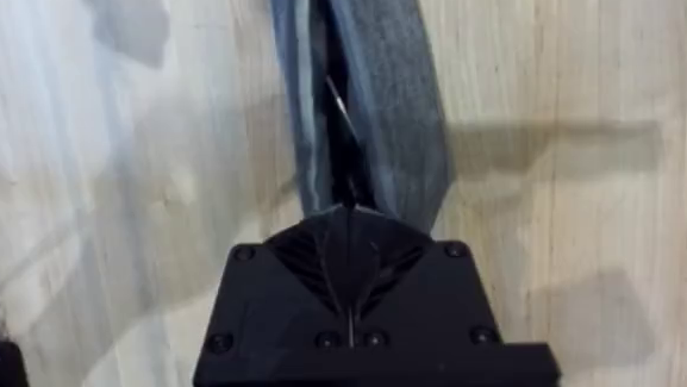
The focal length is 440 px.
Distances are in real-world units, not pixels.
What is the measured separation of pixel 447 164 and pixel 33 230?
340 millimetres

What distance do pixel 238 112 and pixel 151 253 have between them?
13.5 centimetres

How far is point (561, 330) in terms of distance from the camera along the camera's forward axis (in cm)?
28.7

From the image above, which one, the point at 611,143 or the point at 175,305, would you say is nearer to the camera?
the point at 611,143

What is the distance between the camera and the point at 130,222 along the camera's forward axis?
343 millimetres

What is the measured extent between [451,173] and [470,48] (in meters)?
0.079

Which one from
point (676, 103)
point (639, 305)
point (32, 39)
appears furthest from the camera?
point (32, 39)

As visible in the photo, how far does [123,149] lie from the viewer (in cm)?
33.3

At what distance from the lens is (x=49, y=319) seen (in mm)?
379

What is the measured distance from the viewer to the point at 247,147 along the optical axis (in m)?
0.311

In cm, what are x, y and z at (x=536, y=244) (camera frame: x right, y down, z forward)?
(12.4, 3.3, 28.1)

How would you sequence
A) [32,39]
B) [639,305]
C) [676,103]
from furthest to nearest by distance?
[32,39]
[639,305]
[676,103]

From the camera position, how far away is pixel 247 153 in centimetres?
31.2

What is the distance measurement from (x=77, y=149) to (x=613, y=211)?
0.384 m

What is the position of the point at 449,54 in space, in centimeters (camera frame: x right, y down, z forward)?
(6.6, -8.7, 27.1)

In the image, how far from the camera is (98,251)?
355 millimetres

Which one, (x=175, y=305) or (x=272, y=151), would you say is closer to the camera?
(x=272, y=151)

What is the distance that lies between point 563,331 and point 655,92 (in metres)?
0.159

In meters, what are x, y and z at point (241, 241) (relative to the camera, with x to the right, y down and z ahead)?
(-0.076, 0.035, 0.326)

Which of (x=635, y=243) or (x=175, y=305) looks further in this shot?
(x=175, y=305)

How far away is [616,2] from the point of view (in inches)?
9.73

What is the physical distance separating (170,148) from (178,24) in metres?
0.088

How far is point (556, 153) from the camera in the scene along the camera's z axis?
268 mm
